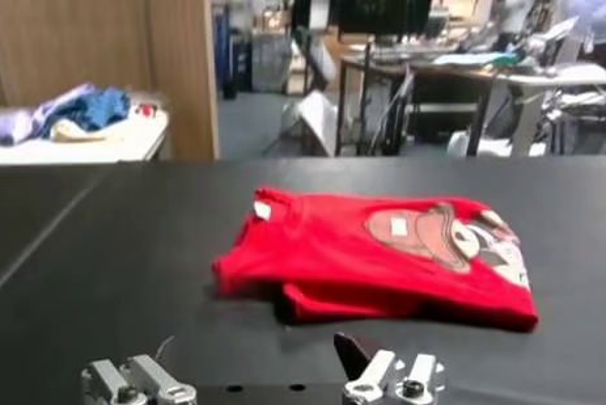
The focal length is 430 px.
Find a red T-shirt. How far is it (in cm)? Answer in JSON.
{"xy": [365, 257], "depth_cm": 39.6}
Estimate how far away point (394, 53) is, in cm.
288.0
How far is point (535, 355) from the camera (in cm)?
32.1
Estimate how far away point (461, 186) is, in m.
0.631
